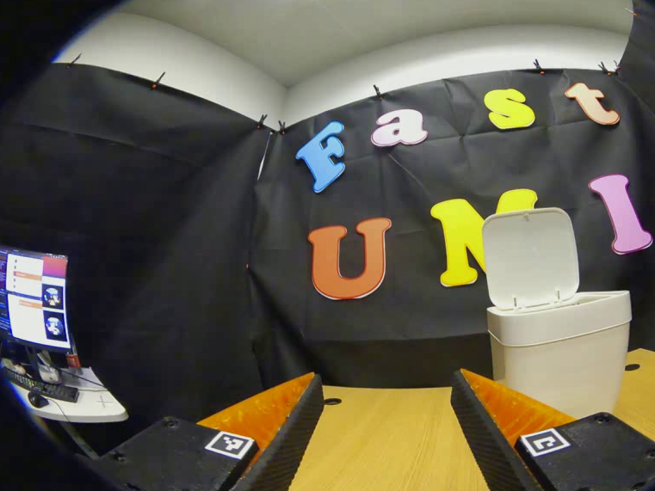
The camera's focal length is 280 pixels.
**Need to know the nearer one: the spot at pixel (331, 150) or the wooden table @ (378, 463).**
wooden table @ (378, 463)

**Can you tell how far the spot at pixel (336, 450) is from the camera? In centimeters, please. Number only.**
37.8

**Are the camera and the spot at pixel (469, 408) separated by more than 7.2 centimeters? Write 1 for yes and 0 for no.**
1

**Tell me whether the spot at pixel (574, 303) is closer to the camera than the spot at pixel (306, 192). Write 1 for yes and 0 for no.**
1

